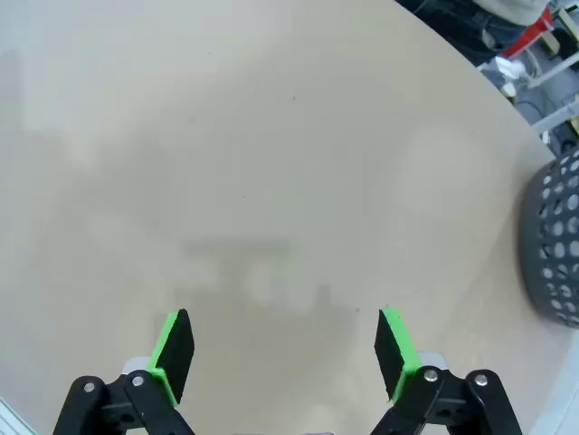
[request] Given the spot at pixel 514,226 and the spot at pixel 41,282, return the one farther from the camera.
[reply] the spot at pixel 514,226
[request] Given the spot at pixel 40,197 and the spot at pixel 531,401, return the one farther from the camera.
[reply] the spot at pixel 531,401
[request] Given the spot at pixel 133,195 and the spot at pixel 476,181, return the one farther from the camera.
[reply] the spot at pixel 476,181
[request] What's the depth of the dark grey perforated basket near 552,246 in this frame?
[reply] 9.4 inches
